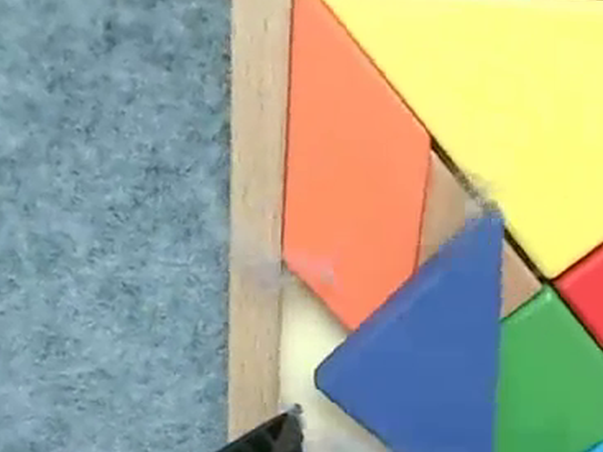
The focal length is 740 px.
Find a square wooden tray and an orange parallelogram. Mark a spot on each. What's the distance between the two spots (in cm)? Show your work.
Square wooden tray: at (257, 178), depth ≈ 13.4 cm
Orange parallelogram: at (350, 178), depth ≈ 13.4 cm
Offset across the image ≈ 1.7 cm
Depth offset = 13.4 - 13.4 = 0.0 cm
Total distance = √(offset across the image² + depth offset²) = √(1.7² + 0.0²) = 1.7 cm
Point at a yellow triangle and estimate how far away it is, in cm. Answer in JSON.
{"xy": [582, 92], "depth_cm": 12.9}
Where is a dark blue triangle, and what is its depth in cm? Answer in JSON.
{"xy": [426, 365], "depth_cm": 14.0}
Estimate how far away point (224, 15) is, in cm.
13.2
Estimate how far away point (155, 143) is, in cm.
14.0
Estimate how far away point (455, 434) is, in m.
0.146
